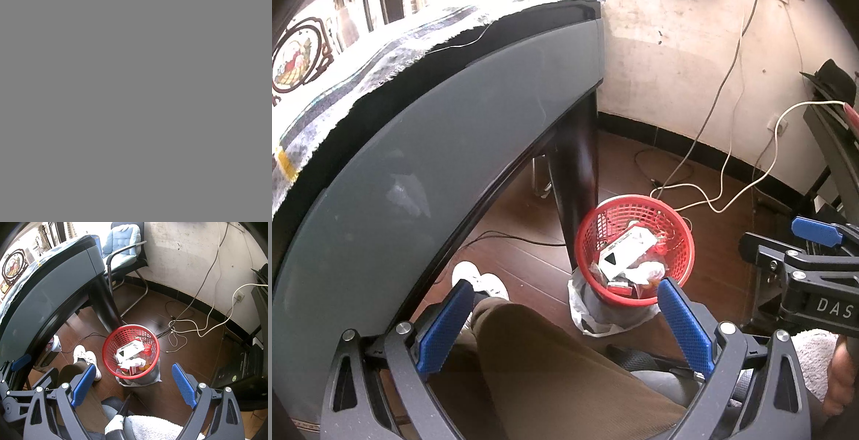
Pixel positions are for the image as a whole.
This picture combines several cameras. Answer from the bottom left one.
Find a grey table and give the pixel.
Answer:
[50,289]

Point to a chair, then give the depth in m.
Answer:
[124, 255], 0.648 m

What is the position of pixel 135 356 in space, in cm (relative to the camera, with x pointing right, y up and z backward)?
(0.2, -8.2, -42.5)

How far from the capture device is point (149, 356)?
0.408 m

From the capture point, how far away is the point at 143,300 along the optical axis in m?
1.061

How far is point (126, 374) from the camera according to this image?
1.262 feet

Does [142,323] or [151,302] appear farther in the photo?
[151,302]

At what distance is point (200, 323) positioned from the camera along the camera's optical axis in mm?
826

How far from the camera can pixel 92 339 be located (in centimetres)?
90.9

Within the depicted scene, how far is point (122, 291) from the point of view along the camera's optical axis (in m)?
1.187

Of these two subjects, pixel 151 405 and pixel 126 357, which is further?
pixel 151 405

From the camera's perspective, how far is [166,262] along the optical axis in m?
0.729

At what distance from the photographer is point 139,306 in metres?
1.023

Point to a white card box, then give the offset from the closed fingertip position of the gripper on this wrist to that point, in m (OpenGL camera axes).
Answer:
(130, 350), offset (-0.020, -0.019, -0.276)

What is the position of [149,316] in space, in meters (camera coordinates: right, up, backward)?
(0.131, 0.179, -0.942)

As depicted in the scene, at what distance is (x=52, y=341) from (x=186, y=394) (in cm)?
73.4

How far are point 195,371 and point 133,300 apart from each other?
0.909 meters

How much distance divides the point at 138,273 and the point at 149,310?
0.386m

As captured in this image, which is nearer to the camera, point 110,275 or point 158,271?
point 110,275

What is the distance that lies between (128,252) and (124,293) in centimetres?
56.6
